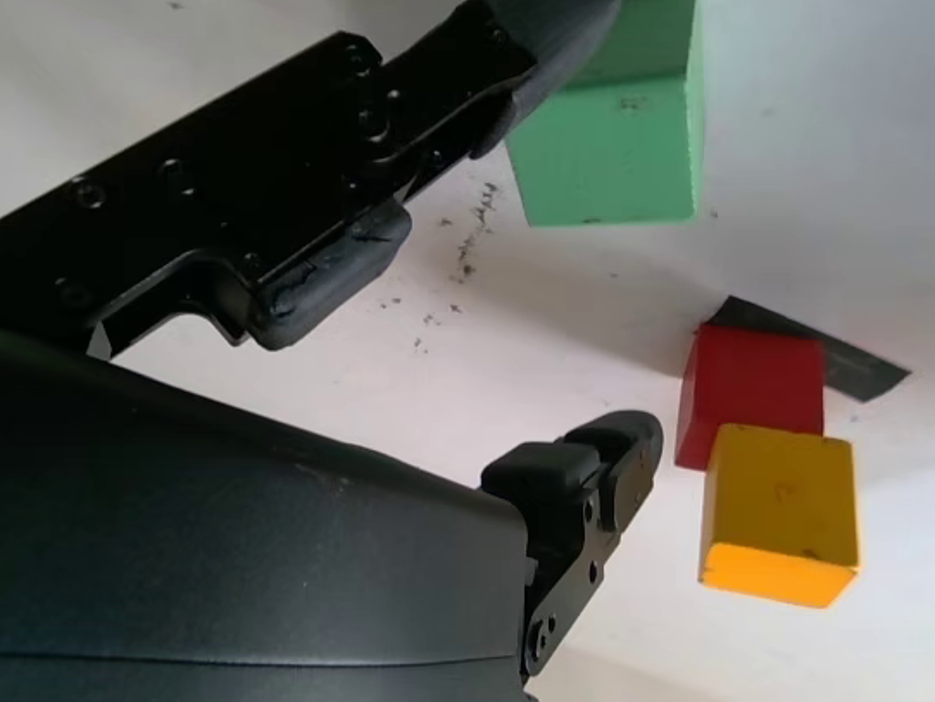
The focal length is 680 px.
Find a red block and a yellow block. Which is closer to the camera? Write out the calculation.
Red block: pixel (753, 378), depth ≈ 26.6 cm
Yellow block: pixel (778, 528), depth ≈ 22.5 cm
Depths: 22.5 < 26.6
Closer to the camera: yellow block
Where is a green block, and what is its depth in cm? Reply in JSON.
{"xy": [606, 154], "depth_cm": 17.5}
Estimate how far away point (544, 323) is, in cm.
32.0
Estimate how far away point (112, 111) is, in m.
0.280
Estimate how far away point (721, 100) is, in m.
0.209
